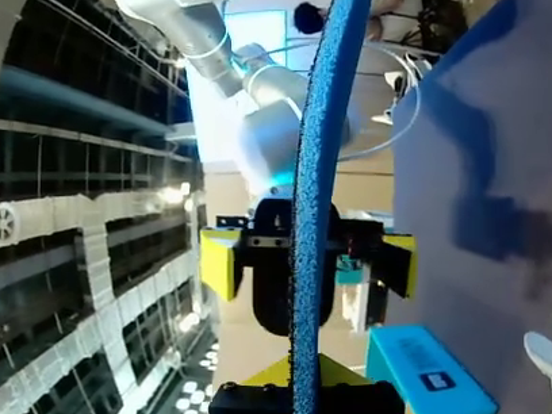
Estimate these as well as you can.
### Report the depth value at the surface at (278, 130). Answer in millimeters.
358 millimeters

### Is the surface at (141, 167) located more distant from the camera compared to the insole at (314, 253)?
Yes

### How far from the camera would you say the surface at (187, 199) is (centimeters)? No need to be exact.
807 centimeters

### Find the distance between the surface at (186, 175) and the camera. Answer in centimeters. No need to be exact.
803 centimeters

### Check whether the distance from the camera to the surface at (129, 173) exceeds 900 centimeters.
No

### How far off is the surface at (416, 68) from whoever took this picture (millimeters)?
1251 millimeters

